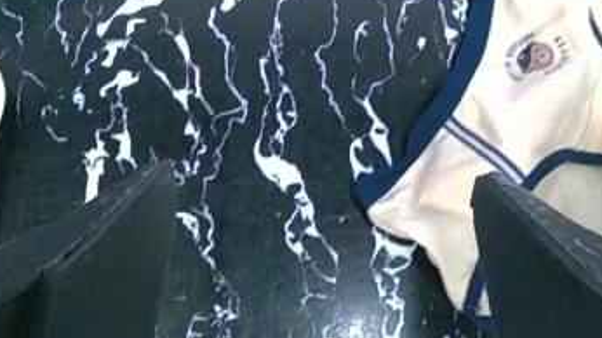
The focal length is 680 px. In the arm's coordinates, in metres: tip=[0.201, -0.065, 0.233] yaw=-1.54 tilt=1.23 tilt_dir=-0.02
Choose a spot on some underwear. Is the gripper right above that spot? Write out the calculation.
Underwear: at (573, 94)
Spot straight below the gripper: (263, 280)
Offset right in the picture: about 0.175 m
Offset up in the picture: about 0.108 m
Picture right, in the arm's axes = (cos(yaw), sin(yaw)) = (cos(-1.54), sin(-1.54)) = (0.031, -1.000)
Picture up, in the arm's axes = (-sin(yaw), cos(yaw)) = (1.000, 0.031)
Move = offset right * picture right + offset up * picture up = 0.175 * (0.031, -1.000) + 0.108 * (1.000, 0.031) = (0.113, -0.172) m
Goal = tip + move = (0.201, -0.065) + (0.113, -0.172) = (0.314, -0.237) m
Distance to move = sqrt(0.113^2 + (-0.172)^2) = 0.206 m
Lined up (within 0.02 m)? 0.206 >= 0.02, so no
